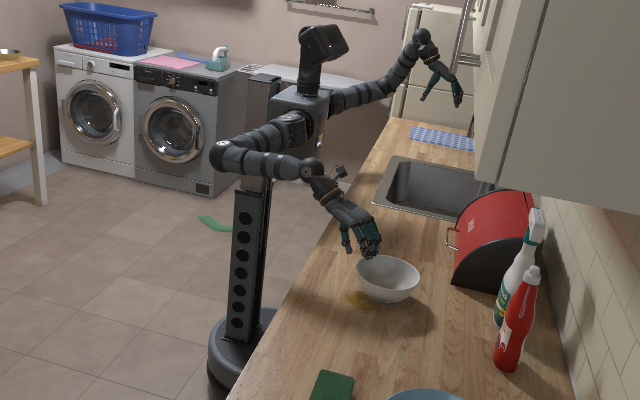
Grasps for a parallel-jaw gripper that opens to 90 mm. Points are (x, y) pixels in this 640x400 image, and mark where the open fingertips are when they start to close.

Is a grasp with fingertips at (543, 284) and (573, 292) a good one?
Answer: No

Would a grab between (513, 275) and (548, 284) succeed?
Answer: Yes

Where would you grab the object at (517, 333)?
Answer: [[512, 278], [549, 288]]

